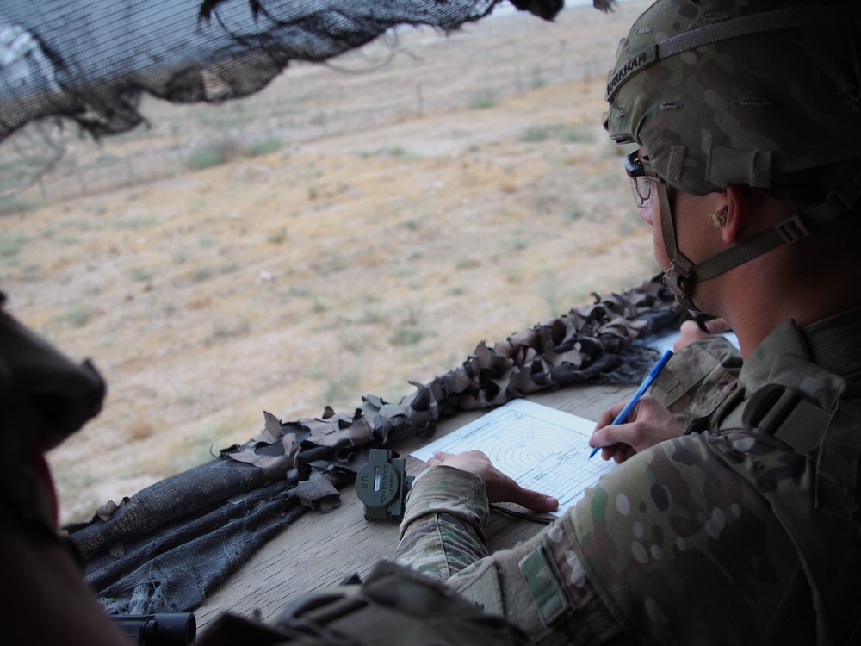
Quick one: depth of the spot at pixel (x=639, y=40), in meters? 1.068 meters
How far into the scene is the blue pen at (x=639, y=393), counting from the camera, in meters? 1.285 meters
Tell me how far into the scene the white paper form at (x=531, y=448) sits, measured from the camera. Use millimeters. 1303 millimeters
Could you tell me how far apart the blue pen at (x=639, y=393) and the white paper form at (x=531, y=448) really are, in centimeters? 13.9 centimeters
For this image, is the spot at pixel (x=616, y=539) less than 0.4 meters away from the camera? no
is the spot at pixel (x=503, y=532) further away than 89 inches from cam no
